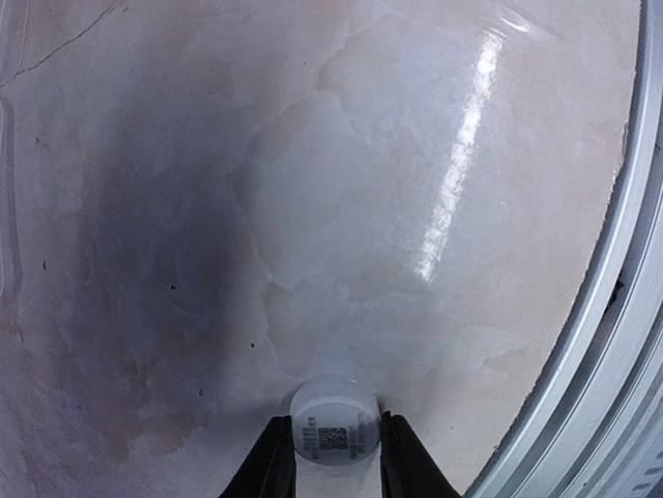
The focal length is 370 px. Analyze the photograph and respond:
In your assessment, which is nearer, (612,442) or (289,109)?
(289,109)

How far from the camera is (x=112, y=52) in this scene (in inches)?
3.08

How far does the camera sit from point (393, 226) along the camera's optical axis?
89mm

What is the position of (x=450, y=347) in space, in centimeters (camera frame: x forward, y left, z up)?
(9.6, -3.3, -2.7)

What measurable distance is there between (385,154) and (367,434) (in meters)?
0.069

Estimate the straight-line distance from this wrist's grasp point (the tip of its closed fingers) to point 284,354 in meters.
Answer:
0.027

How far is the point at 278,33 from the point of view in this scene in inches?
3.08

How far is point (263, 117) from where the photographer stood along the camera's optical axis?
83 mm

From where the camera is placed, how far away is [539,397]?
0.100 m

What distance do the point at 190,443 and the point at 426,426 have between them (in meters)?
0.077

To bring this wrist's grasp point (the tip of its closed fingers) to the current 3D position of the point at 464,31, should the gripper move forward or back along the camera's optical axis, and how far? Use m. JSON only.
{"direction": "back", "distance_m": 0.017}

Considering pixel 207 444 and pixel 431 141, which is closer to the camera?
pixel 431 141

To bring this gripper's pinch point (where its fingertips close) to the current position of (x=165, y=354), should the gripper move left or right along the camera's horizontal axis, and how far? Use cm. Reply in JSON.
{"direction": "left", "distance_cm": 5.0}

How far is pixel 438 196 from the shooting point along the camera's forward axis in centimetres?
8.7

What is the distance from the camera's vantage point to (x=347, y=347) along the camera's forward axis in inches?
3.76

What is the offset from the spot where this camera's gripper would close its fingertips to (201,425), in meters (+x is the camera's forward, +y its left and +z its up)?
(0.008, 0.043, -0.005)

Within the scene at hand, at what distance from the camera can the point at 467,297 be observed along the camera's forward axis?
0.092 meters

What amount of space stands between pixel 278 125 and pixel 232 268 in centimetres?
3.7

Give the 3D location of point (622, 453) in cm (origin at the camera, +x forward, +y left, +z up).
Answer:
(10.6, -12.5, -8.8)

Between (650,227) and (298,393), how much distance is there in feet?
0.399

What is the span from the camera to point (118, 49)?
0.078 m

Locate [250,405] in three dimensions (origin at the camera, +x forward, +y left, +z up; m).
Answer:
(0.100, 0.024, -0.046)

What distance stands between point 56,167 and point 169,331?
6.0cm

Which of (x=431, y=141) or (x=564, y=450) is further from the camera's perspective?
(x=564, y=450)

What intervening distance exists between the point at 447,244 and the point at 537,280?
0.099 feet
